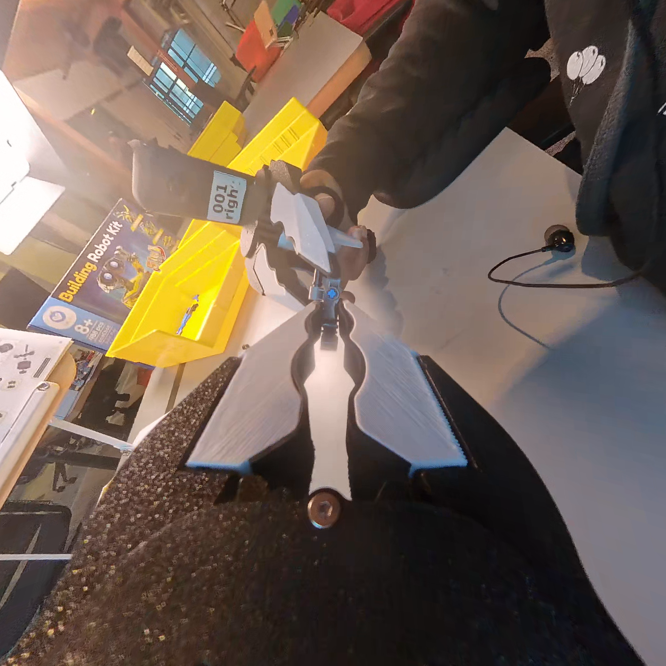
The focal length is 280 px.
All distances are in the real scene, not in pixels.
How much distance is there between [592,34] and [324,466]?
0.29 m

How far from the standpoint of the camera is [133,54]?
13.616ft

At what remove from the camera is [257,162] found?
1.900 feet

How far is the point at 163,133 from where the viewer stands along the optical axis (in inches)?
169.34

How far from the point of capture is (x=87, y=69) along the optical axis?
3.88m

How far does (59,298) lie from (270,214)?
578 mm

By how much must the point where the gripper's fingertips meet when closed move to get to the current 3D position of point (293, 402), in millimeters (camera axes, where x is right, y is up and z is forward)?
(-11, -34, -74)

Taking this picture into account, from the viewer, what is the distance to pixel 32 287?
5.229 ft

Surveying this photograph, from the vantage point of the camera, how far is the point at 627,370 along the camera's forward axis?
13.6 centimetres

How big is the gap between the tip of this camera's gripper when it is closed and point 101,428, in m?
2.20

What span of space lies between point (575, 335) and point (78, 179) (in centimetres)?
87.1

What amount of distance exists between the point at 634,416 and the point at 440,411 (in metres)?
0.12

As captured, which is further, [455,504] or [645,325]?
[645,325]

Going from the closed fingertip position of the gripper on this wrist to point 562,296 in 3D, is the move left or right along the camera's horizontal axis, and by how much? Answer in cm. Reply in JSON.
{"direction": "right", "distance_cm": 13.9}

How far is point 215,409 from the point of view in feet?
0.25

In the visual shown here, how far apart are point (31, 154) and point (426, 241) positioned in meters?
0.78

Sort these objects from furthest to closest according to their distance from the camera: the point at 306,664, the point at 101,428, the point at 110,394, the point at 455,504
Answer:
the point at 110,394
the point at 101,428
the point at 455,504
the point at 306,664

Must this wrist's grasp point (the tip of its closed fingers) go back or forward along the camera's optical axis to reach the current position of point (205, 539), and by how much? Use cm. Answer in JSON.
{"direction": "back", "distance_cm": 10.5}

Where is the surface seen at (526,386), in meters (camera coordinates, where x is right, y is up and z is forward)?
(0.111, -0.031, 0.161)

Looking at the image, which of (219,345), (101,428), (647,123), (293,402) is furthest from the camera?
(101,428)

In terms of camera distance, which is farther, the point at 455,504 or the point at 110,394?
the point at 110,394

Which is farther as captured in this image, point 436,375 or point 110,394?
point 110,394

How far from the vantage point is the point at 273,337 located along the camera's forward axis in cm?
10.6

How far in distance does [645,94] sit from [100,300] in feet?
2.53

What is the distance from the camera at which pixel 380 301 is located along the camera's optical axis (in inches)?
10.56

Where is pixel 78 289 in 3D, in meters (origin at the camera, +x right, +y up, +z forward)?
(-0.510, 0.088, 0.560)

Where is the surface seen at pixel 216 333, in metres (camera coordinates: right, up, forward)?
(-0.176, -0.001, 0.424)
